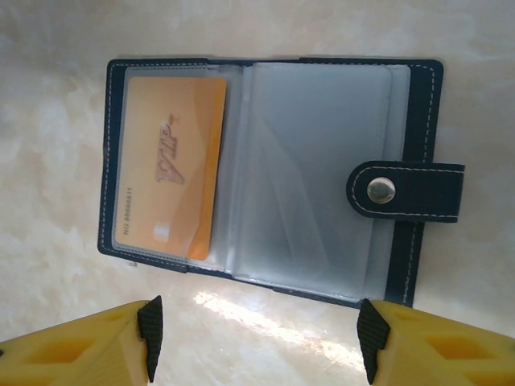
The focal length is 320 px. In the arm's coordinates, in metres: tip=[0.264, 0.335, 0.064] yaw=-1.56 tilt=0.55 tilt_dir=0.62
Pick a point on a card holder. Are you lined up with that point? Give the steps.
Card holder: pixel (266, 170)
Spot straight below the gripper: (293, 277)
Gap right in the picture ≈ -0.013 m
Gap up in the picture ≈ 0.046 m
Picture right, in the arm's axes = (cos(yaw), sin(yaw)) = (cos(-1.56), sin(-1.56)) = (0.011, -1.000)
Picture up, in the arm's axes = (-sin(yaw), cos(yaw)) = (1.000, 0.011)
Move = gap right × picture right + gap up × picture up = -0.013 × (0.011, -1.000) + 0.046 × (1.000, 0.011) = (0.046, 0.014) m
New position = tip + move = (0.264, 0.335) + (0.046, 0.014) = (0.310, 0.349) m
Length of the move = √(0.046² + 0.014²) = 0.048 m
Lined up (within 0.02 m)? 0.048 ≥ 0.02, so no
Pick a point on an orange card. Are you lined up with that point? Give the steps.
Orange card: pixel (169, 166)
Spot straight below the gripper: (293, 277)
Gap right in the picture ≈ -0.062 m
Gap up in the picture ≈ 0.049 m
Picture right, in the arm's axes = (cos(yaw), sin(yaw)) = (cos(-1.56), sin(-1.56)) = (0.011, -1.000)
Picture up, in the arm's axes = (-sin(yaw), cos(yaw)) = (1.000, 0.011)
Move = gap right × picture right + gap up × picture up = -0.062 × (0.011, -1.000) + 0.049 × (1.000, 0.011) = (0.048, 0.063) m
New position = tip + move = (0.264, 0.335) + (0.048, 0.063) = (0.312, 0.398) m
Length of the move = √(0.048² + 0.063²) = 0.079 m
Lined up (within 0.02 m)? 0.079 ≥ 0.02, so no
